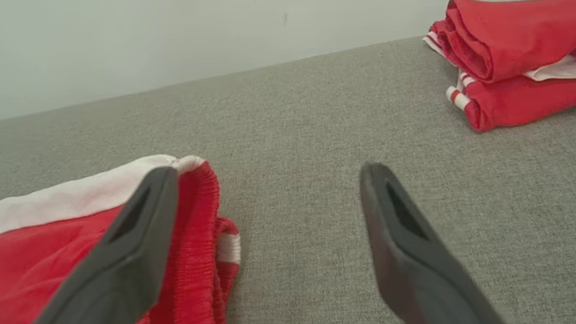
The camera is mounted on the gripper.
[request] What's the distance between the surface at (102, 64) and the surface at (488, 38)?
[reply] roughly 50.3 cm
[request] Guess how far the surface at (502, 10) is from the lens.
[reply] roughly 32.5 cm
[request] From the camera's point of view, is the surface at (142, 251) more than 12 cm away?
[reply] nope
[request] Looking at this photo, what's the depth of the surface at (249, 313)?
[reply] roughly 21.2 cm
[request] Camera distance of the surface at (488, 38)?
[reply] roughly 27.9 cm
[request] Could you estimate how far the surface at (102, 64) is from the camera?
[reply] roughly 61.1 cm
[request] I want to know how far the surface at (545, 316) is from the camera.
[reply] roughly 18.3 cm
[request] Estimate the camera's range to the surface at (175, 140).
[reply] roughly 34.1 cm
